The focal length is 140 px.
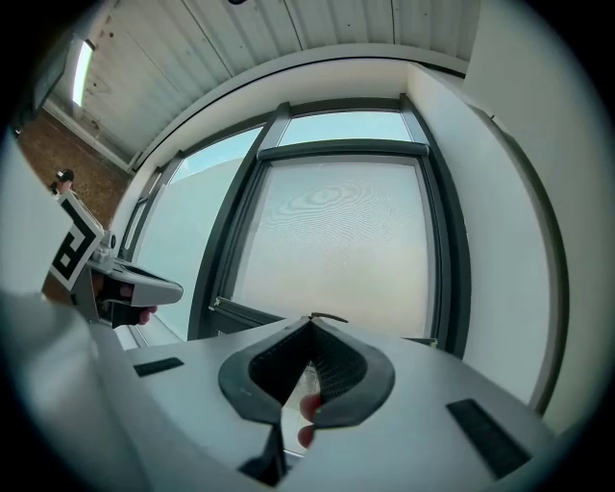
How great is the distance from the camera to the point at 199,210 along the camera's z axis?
0.842 metres

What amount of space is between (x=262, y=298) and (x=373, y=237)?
496mm

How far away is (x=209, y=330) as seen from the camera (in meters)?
0.504

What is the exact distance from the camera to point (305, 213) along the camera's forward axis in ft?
2.075

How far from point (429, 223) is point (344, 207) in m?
0.345

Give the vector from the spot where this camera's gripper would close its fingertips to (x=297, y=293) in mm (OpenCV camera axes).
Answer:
(-41, 125, 420)

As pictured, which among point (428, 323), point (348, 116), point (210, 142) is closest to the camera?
point (428, 323)

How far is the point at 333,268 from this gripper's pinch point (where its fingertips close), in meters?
0.431

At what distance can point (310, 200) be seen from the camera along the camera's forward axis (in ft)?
2.132

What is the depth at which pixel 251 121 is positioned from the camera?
3.603 ft

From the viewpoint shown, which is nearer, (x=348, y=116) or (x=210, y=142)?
(x=348, y=116)

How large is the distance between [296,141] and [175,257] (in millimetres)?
1145

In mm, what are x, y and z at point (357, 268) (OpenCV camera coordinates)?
(172, 81, 506)

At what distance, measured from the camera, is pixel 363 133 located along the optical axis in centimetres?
74.6

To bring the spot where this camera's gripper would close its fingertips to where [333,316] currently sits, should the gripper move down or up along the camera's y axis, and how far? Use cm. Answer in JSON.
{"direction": "down", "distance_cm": 18.5}

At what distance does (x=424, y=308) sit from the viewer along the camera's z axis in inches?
15.72

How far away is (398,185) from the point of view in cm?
57.0

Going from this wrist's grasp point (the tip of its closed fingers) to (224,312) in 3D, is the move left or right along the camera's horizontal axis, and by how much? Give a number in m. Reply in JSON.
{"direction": "left", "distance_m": 0.330}

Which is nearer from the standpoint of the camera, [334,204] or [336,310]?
[336,310]

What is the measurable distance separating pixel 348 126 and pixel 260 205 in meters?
0.797

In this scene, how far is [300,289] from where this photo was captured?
52.9 cm

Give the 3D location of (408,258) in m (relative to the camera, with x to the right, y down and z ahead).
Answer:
(0.359, 0.047, 0.469)

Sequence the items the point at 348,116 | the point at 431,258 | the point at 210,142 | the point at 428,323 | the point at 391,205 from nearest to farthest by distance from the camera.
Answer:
1. the point at 428,323
2. the point at 431,258
3. the point at 391,205
4. the point at 348,116
5. the point at 210,142

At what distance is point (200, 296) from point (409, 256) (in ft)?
2.741

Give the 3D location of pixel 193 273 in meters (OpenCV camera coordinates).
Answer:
(-0.654, 0.153, 0.678)

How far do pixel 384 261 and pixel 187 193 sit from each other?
1518 millimetres
